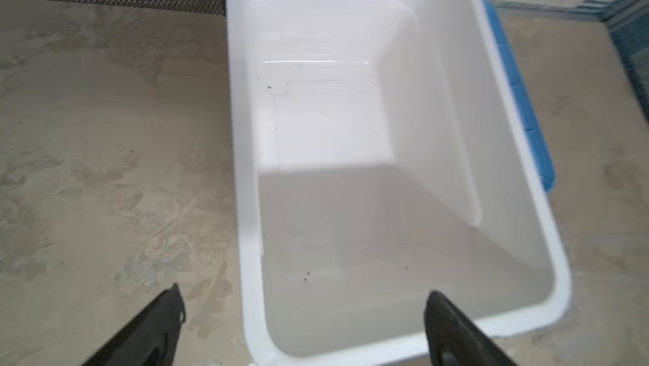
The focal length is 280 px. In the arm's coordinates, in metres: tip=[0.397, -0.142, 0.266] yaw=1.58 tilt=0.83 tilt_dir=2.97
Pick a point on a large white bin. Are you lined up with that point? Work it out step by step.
Large white bin: at (240, 124)
Going straight down, the gripper lands at: (261, 272)
Gap right in the picture ≈ -0.027 m
Gap up in the picture ≈ 0.093 m
Picture right, in the arm's axes = (cos(yaw), sin(yaw)) = (cos(1.58), sin(1.58)) = (-0.009, 1.000)
Picture up, in the arm's axes = (-sin(yaw), cos(yaw)) = (-1.000, -0.009)
Move = gap right × picture right + gap up × picture up = -0.027 × (-0.009, 1.000) + 0.093 × (-1.000, -0.009) = (-0.093, -0.028) m
Target = tip + move = (0.397, -0.142) + (-0.093, -0.028) = (0.304, -0.170) m
Length of the move = √((-0.093)² + (-0.028)²) = 0.097 m
Lined up (within 0.02 m)? 0.097 ≥ 0.02, so no
